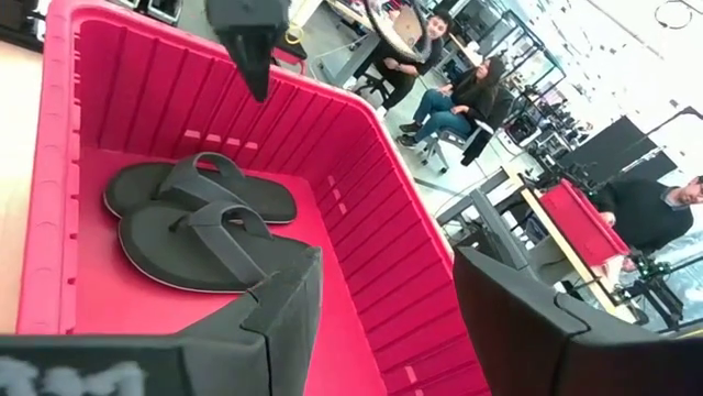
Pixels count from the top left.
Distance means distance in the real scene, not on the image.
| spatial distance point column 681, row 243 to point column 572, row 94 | 8.1 feet |
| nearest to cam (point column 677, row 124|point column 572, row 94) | point column 677, row 124 |
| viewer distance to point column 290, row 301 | 0.2 feet |
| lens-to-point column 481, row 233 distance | 8.3 feet |
